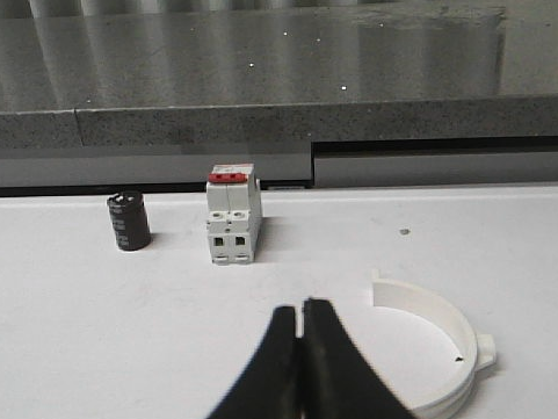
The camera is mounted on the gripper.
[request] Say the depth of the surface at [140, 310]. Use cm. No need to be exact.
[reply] 44
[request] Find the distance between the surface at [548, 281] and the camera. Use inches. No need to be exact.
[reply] 17
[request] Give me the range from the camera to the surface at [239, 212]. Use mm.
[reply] 469
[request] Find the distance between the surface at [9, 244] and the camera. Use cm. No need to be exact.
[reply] 53
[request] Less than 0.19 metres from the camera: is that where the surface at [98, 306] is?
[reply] Nope
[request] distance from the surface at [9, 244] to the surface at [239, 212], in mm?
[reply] 224
